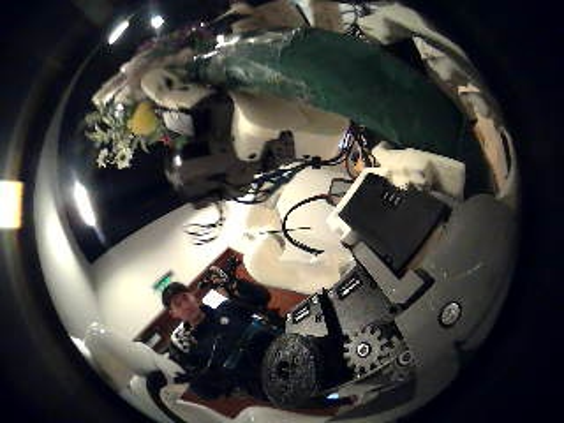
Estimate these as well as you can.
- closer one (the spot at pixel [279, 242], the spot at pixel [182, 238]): the spot at pixel [279, 242]
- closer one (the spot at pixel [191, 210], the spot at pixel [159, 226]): the spot at pixel [159, 226]
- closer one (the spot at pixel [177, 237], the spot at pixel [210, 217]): the spot at pixel [177, 237]
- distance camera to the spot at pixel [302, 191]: 8 ft
